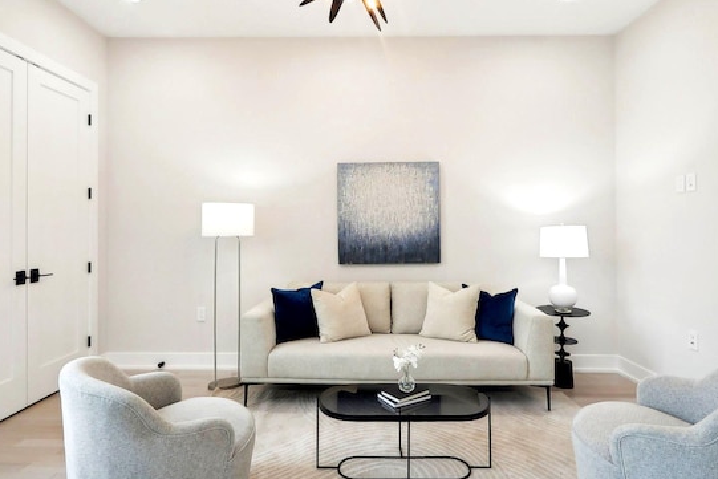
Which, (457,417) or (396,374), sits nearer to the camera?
(457,417)

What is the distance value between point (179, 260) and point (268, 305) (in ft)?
3.60

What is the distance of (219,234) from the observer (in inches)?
130

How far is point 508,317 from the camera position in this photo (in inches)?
125

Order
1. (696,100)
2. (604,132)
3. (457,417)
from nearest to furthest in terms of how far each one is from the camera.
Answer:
(457,417), (696,100), (604,132)

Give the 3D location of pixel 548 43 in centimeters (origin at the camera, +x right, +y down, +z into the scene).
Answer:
(168, -174, 380)

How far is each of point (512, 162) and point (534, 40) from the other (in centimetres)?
110

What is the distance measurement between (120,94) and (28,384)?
2.46 meters

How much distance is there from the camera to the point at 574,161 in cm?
380

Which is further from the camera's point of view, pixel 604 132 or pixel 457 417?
pixel 604 132

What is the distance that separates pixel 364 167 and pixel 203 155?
1.45 m

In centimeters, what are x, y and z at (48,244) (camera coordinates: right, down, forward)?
(-229, 4, 322)

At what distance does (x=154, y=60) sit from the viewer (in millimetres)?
3881

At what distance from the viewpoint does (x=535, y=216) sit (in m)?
3.82

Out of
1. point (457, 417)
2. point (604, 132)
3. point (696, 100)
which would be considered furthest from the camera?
point (604, 132)

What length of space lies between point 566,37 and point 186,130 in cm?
347

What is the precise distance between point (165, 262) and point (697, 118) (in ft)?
14.0

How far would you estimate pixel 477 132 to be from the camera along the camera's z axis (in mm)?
3825

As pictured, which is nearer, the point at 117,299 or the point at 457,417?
the point at 457,417

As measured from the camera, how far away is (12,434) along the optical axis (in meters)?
2.65

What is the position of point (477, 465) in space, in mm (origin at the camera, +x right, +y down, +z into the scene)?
(617, 1176, 2260)

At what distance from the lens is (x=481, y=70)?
3820mm

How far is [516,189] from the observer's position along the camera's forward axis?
3.82 metres
